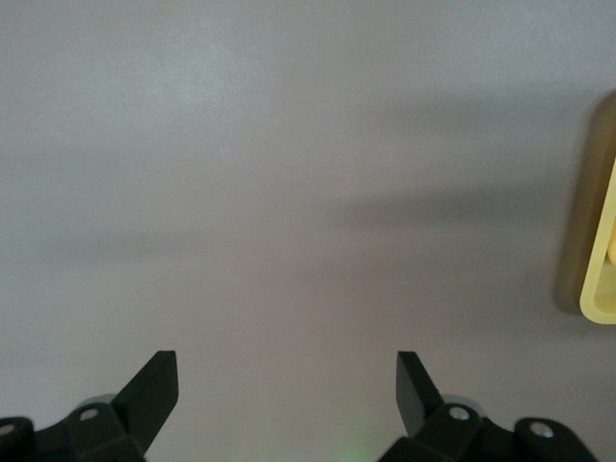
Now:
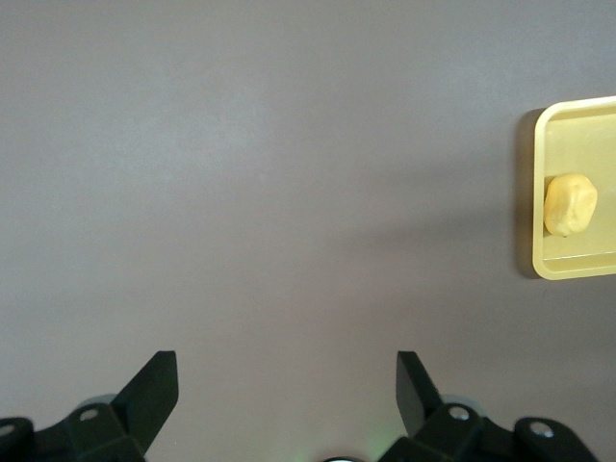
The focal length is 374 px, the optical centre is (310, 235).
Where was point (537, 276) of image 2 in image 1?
[579, 313]
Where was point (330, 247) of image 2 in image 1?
[309, 252]
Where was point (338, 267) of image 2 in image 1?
[317, 277]
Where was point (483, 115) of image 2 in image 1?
[548, 87]
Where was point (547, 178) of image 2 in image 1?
out of view
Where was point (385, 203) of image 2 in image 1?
[389, 201]
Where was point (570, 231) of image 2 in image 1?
out of view
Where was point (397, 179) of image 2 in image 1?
[409, 170]
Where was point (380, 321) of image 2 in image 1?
[366, 348]
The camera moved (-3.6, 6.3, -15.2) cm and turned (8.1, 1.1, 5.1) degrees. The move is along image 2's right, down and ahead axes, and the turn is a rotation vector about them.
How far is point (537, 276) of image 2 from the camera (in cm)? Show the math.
In image 1: (579, 313)
Lens distortion: small
Corrected for the turn = (579, 313) rotated by (-8.1, -1.1, -5.1) degrees = (586, 344)
Shift in y = 344 − 276 = 68 px
Pixels from centre = 344 − 235 = 109 px
Depth = (focal length × move down − pixels from centre × move ahead) ÷ shift = (374 × 6.3 − 109 × (-15.2)) ÷ 68 = (2356.2 − (-1656.8)) ÷ 68 = 4013 ÷ 68 = 59.0 cm
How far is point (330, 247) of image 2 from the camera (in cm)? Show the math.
In image 1: (309, 252)
Lens distortion: small
Corrected for the turn = (309, 252) rotated by (-8.1, -1.1, -5.1) degrees = (306, 306)
Shift in y = 306 − 247 = 59 px
Pixels from centre = 306 − 235 = 71 px
Depth = (focal length × move down − pixels from centre × move ahead) ÷ shift = (374 × 6.3 − 71 × (-15.2)) ÷ 59 = (2356.2 − (-1079.2)) ÷ 59 = 3435.4 ÷ 59 = 58.2 cm
